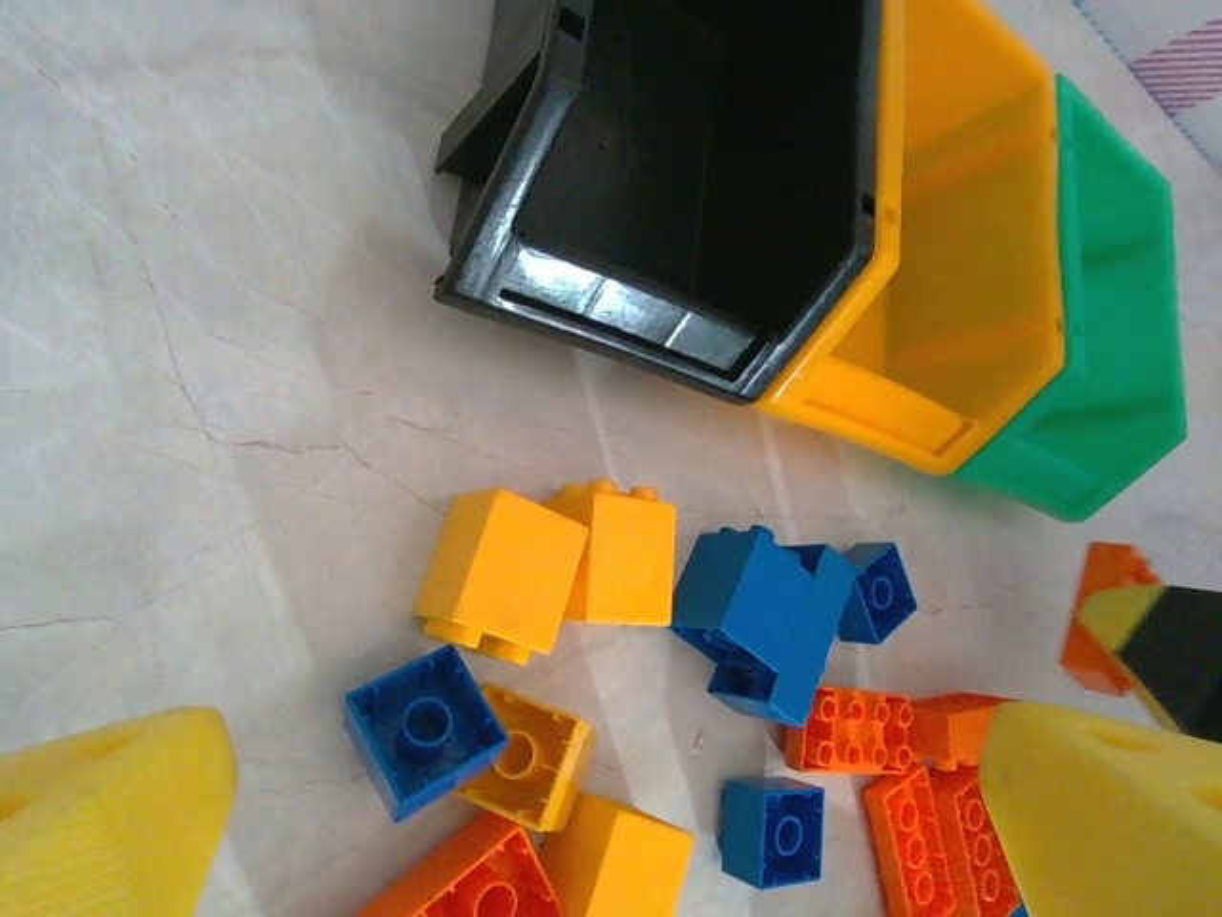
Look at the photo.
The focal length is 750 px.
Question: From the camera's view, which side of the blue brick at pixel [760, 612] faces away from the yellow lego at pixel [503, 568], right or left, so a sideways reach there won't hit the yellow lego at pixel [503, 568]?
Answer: Right.

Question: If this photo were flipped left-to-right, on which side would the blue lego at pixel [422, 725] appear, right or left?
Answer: Right.

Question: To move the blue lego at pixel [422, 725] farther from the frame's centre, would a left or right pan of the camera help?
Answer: Right.

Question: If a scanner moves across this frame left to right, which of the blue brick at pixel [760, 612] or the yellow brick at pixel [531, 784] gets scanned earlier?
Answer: The yellow brick.

